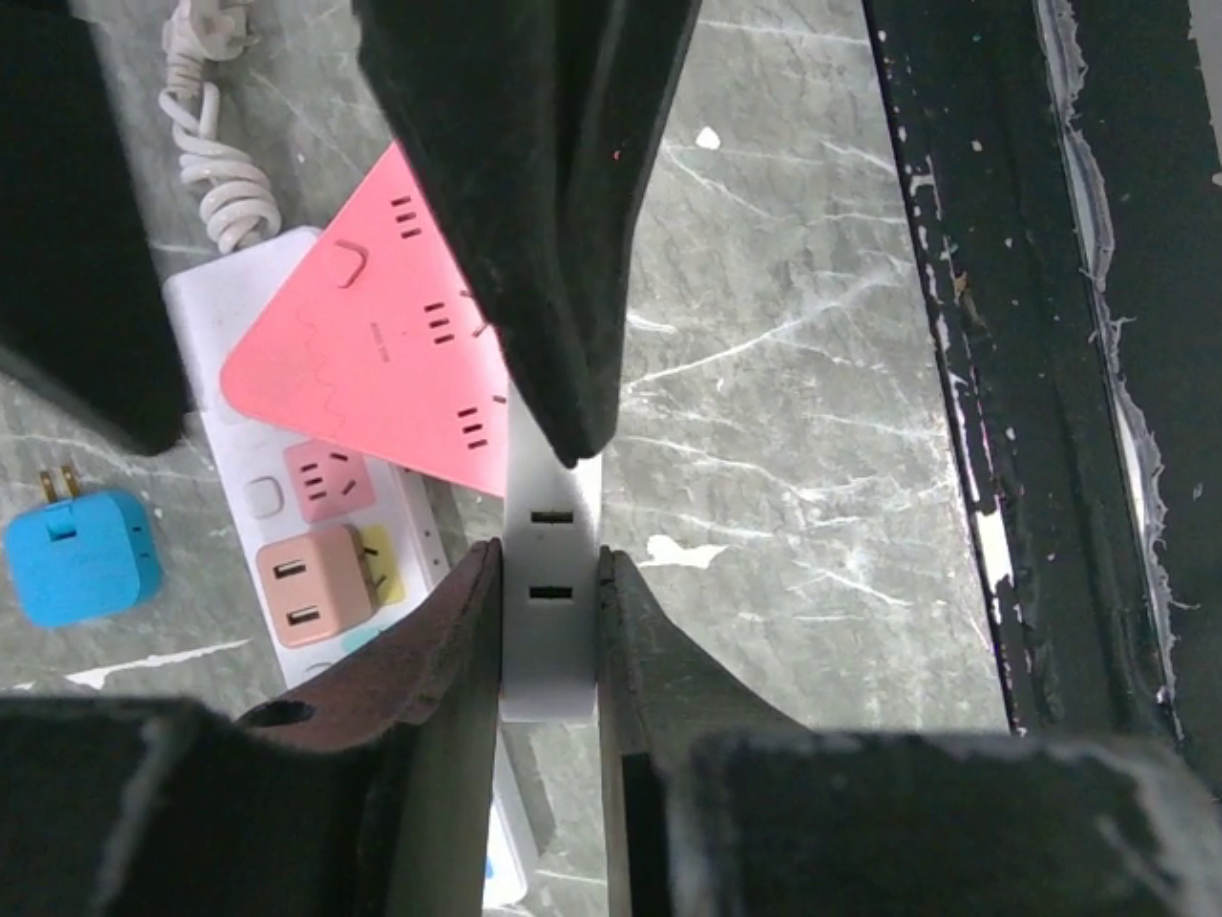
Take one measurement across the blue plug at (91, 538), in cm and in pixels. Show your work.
Physical size ≈ 6.8 cm
Edges: (9, 560), (147, 525)
Size in pixels = √((147 - 9)² + (560 - 525)²) = 142 px
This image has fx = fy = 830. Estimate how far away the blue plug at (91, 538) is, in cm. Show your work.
Distance from the camera = focal length · physical size / size in pixels = 830 · 6.8 / 142 = 39.7 cm
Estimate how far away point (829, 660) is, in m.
0.36
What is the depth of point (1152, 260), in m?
0.33
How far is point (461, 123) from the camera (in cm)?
6.7
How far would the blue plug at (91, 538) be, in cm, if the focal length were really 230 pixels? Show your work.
Distance from the camera = focal length · physical size / size in pixels = 230 · 6.8 / 142 = 11.0 cm
